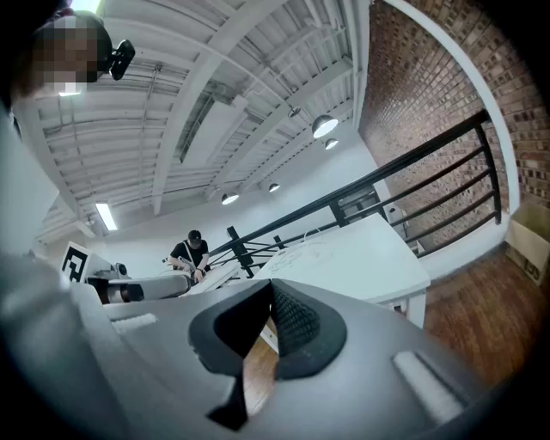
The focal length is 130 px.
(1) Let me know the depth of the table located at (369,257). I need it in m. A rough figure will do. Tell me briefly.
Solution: Measured from the camera, the table located at (369,257) is 0.4 m away.
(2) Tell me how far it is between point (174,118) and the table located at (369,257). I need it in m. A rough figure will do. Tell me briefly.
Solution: distance from point (174,118) to the table located at (369,257) is roughly 2.3 m
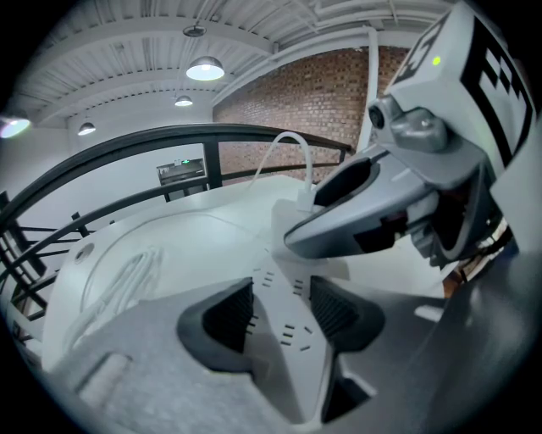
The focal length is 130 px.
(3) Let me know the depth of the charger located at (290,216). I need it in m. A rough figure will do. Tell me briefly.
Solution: Measured from the camera, the charger located at (290,216) is 0.1 m away.
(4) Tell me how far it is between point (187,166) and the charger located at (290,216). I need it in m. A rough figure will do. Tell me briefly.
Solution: distance from point (187,166) to the charger located at (290,216) is roughly 5.2 m
